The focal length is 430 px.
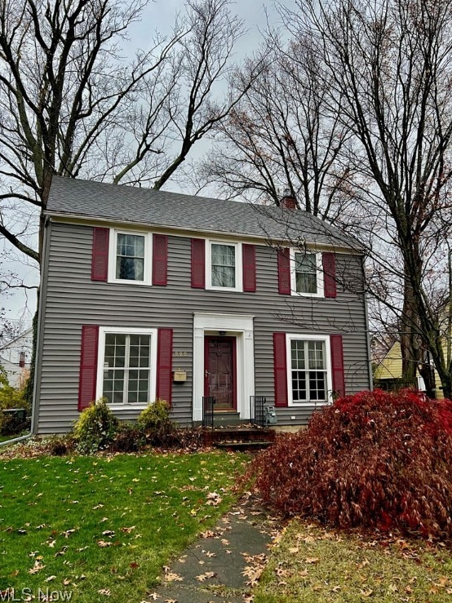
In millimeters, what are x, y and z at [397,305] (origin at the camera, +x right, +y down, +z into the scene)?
(3543, 84, 8783)

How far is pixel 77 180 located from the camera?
12.7 m

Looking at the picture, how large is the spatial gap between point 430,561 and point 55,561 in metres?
3.30

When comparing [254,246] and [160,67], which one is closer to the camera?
[254,246]

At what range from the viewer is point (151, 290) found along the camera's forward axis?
35.0 feet

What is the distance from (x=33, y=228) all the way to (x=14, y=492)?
13.8 meters

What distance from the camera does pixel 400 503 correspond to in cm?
435

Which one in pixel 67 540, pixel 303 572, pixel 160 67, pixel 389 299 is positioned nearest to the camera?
pixel 303 572

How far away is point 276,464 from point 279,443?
1.88ft

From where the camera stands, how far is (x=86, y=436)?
8557mm

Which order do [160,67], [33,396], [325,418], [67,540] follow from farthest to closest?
[160,67], [33,396], [325,418], [67,540]

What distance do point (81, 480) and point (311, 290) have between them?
8222 mm

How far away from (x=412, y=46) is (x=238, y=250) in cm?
685

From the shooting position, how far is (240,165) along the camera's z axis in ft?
71.7

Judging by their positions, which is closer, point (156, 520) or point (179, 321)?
point (156, 520)

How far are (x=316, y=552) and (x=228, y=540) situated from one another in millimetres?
956

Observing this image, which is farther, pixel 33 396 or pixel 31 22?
pixel 31 22

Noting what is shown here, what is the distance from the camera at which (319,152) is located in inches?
792

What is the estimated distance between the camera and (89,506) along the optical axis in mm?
5289

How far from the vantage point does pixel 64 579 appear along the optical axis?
138 inches

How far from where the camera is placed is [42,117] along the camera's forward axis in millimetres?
15457

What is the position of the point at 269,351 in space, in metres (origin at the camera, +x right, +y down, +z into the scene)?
(1.18, 1.35, 11.53)

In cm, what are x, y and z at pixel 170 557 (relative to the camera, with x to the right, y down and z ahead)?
(-51, 238, 397)
